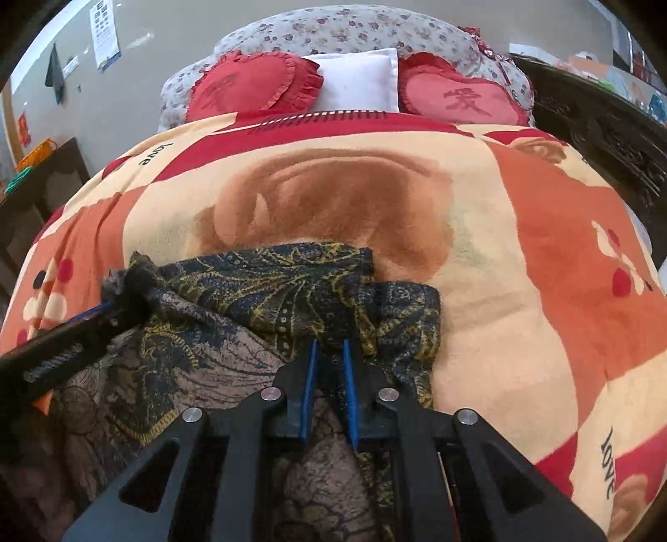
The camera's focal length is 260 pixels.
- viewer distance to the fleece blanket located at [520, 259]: 5.0 inches
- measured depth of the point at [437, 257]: 4.6 inches
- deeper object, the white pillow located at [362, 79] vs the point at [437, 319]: the white pillow located at [362, 79]
